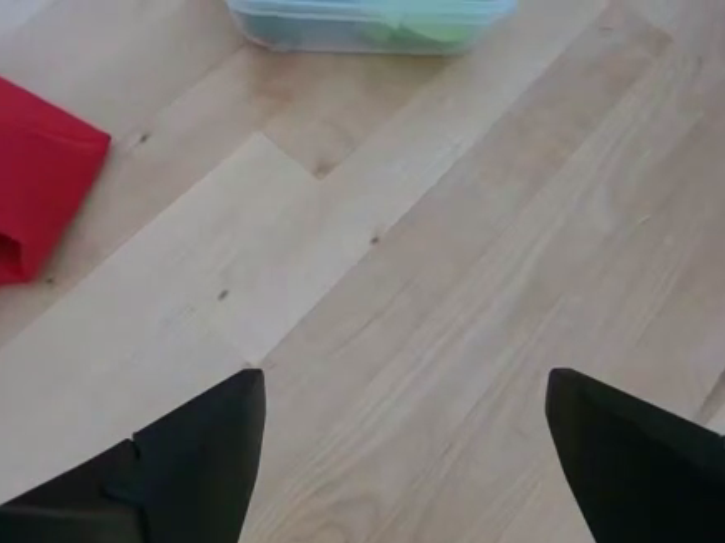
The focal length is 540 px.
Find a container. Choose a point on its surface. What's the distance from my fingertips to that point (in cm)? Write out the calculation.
Where the fingertips would meet: pixel (411, 398), depth: about 11.0 cm
Container: pixel (330, 35), depth: about 30.5 cm
Ahead = object depth - fingertip depth = 30.5 - 11.0 = 19.5 cm
Right of the fingertips: about -2.8 cm
Down from the fingertips: about -17.2 cm
Distance = sqrt(ahead^2 + right^2 + down^2) = sqrt(19.5^2 + (-2.8)^2 + (-17.2)^2) = 26.2 cm
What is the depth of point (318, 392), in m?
0.263
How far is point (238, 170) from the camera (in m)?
0.295
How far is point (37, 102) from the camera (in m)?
0.268
